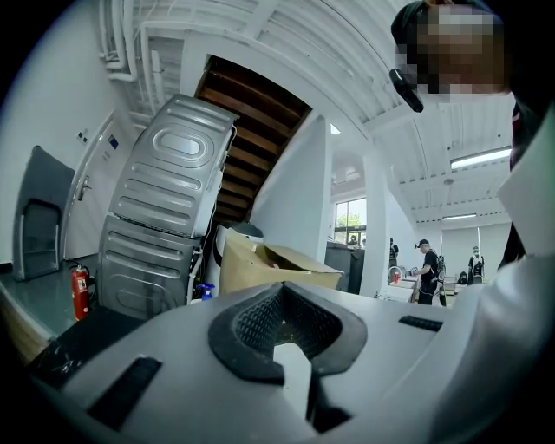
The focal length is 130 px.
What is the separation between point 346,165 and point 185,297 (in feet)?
10.500

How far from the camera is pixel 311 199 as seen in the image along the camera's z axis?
1135mm

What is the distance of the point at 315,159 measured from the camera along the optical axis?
123.0 cm

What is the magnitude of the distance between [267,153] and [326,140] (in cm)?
82.1

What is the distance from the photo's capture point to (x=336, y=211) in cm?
422.4

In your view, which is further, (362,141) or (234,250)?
(362,141)

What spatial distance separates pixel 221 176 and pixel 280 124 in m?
1.173

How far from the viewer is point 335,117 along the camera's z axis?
118.5cm

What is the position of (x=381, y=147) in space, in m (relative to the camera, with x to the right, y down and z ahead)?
(1.633, -1.154, 1.605)

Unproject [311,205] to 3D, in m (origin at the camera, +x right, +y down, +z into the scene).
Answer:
(0.284, -0.133, 1.118)

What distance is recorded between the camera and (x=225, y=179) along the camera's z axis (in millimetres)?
1913

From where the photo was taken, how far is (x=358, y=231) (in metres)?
3.467

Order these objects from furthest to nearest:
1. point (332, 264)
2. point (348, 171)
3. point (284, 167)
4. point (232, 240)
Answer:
point (348, 171), point (284, 167), point (332, 264), point (232, 240)

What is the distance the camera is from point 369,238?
4.456 feet

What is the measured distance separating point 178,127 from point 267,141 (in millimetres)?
1243

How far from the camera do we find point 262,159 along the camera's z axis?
70.05 inches

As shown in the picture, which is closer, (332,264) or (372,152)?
(332,264)

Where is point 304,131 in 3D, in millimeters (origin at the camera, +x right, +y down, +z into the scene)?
(350, -1219, 1572)

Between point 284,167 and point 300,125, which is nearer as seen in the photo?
point 300,125

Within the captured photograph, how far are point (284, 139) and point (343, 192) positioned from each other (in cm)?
267.3

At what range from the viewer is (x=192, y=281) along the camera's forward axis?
0.556 m

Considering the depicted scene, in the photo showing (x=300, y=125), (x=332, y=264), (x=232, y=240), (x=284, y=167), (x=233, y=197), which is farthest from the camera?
(x=233, y=197)

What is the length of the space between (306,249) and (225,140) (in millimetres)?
969
